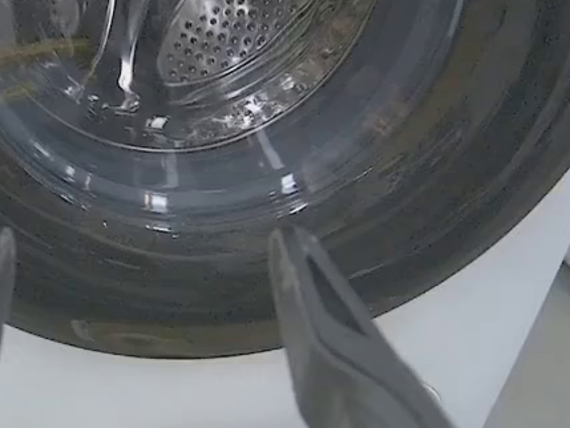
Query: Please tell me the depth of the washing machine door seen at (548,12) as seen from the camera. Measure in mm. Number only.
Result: 397
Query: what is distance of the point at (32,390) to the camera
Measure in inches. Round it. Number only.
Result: 20
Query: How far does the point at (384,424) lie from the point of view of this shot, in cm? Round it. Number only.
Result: 7
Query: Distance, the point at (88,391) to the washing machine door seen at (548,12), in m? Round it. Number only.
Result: 0.43
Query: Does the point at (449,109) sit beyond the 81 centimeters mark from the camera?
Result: No.
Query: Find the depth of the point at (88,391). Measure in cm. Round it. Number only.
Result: 53
